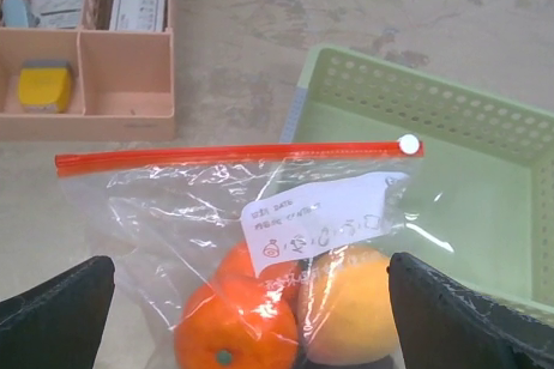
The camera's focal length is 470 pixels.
Q: In gripper-forward terms, how far away is the orange zipper strip from the tips?
A: Approx. 0.169 m.
Q: Is the orange zipper strip on the left or right of the gripper as seen in the photo?
A: Right.
